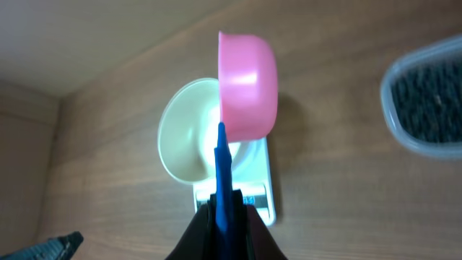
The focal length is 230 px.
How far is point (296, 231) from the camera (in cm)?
35.1
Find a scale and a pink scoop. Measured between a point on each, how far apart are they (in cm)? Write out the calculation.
Scale: pixel (250, 172), depth ≈ 38.5 cm
Pink scoop: pixel (247, 72), depth ≈ 13.6 cm
Offset across the image ≈ 10.8 cm
Depth offset = 38.5 − 13.6 = 24.9 cm
Total distance = √(offset across the image² + depth offset²) = √(10.8² + 24.9²) = 27.1 cm
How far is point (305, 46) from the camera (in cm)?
41.1
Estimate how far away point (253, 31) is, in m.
0.479
